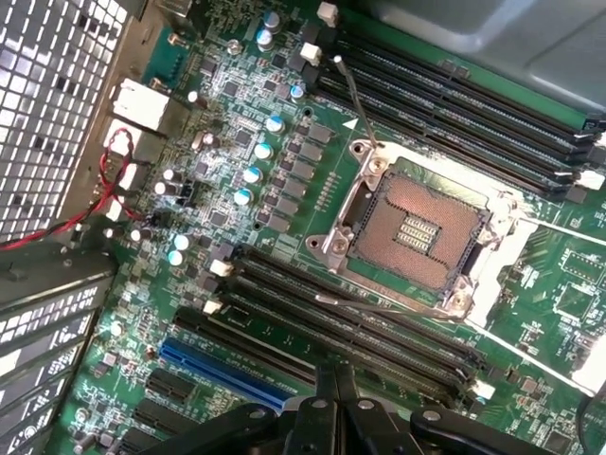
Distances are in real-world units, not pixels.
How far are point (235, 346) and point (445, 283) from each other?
0.118 metres

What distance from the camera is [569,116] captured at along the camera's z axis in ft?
0.615

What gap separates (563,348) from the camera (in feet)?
0.656

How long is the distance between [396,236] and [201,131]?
0.119 m

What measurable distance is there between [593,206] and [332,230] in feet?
0.448

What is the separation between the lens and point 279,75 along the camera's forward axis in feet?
0.649

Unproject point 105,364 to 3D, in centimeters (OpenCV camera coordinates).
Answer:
(-11.5, 7.8, 21.6)

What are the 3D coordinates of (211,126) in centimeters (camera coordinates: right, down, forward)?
(-4.9, -5.7, 20.3)

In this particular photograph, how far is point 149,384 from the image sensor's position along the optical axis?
207 millimetres

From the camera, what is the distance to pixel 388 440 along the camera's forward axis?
0.085m

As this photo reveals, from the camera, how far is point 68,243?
18.5 centimetres

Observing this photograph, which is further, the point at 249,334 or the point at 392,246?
the point at 392,246

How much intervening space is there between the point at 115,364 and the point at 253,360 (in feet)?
0.281

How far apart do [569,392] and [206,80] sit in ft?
0.856

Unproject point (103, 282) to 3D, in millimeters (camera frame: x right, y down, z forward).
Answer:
(-110, 28, 205)

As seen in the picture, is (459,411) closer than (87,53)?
No

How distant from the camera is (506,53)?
0.174 m

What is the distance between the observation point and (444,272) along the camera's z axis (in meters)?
0.199

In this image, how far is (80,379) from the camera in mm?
220

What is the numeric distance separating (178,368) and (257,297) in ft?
0.217

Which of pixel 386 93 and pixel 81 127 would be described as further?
pixel 386 93
